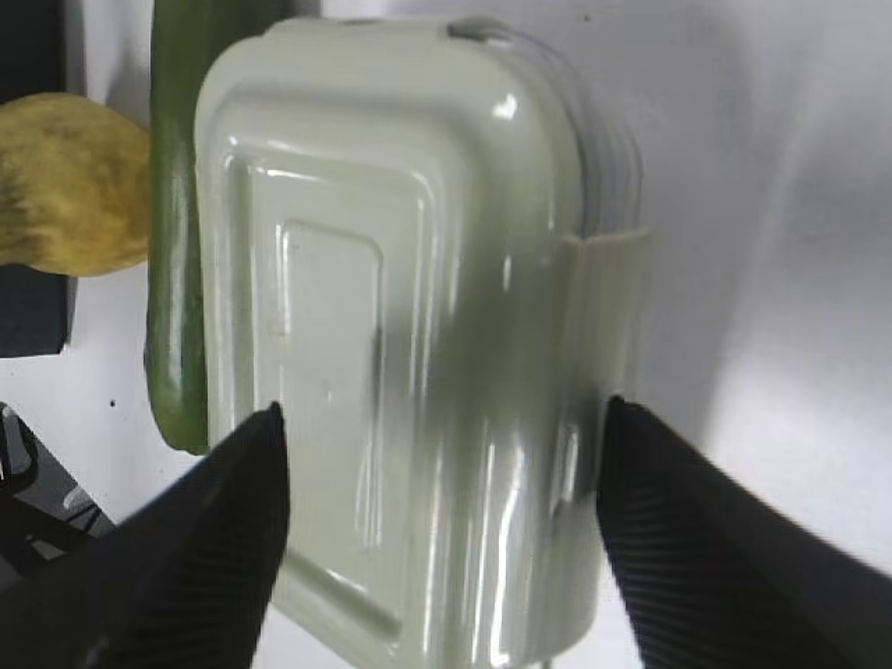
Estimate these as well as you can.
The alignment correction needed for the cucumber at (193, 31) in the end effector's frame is 2.6 inches to the left and 2.5 inches up.
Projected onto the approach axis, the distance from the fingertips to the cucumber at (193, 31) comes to 4.0 inches.
